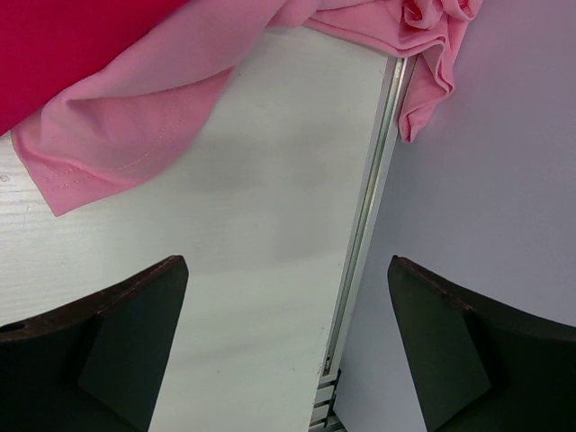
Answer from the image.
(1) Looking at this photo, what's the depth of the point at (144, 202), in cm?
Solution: 20.7 centimeters or so.
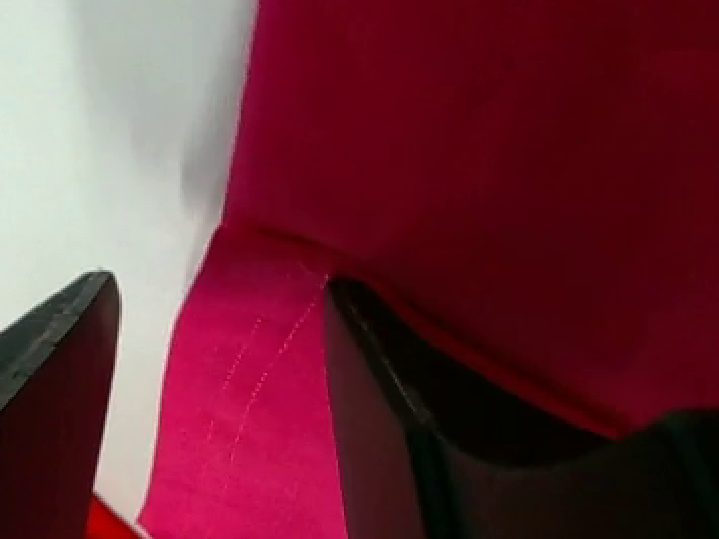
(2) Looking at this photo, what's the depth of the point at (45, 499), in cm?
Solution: 9.8 centimeters or so.
